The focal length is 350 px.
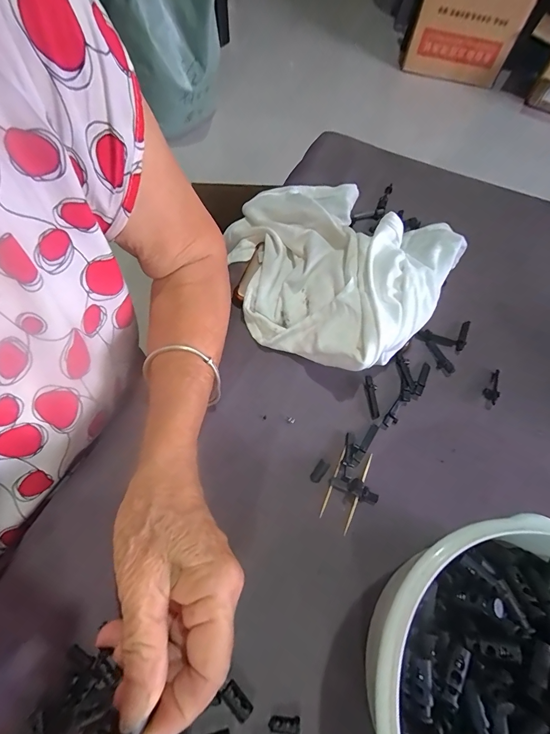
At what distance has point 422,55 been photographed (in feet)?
4.636

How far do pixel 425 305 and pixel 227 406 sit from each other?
18.2 cm

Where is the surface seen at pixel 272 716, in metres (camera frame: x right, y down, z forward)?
(-0.001, 0.200, 0.200)

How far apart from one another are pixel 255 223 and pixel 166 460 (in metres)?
0.265

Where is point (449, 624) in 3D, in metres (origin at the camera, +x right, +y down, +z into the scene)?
(0.093, 0.137, 0.187)

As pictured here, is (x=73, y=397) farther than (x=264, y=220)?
No

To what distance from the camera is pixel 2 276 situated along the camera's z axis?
16.7 cm

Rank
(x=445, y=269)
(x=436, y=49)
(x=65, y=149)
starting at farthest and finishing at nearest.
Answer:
(x=436, y=49)
(x=445, y=269)
(x=65, y=149)

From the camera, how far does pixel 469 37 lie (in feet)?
4.268

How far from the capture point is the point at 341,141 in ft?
1.474

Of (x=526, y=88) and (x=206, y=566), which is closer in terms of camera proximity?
(x=206, y=566)

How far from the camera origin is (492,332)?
350mm

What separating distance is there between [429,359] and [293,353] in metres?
0.121

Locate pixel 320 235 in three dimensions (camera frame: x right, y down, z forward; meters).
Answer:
(0.043, -0.123, 0.330)

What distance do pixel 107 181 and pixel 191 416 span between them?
141mm

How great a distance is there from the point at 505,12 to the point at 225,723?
6.332 feet

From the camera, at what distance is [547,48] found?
49.57 inches

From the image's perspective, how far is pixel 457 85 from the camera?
4.706 feet

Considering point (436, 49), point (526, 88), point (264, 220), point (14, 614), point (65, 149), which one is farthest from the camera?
point (526, 88)

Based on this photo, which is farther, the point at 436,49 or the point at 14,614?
the point at 436,49

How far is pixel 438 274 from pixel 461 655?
0.855 feet

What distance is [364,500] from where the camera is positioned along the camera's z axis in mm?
253

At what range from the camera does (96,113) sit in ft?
0.546
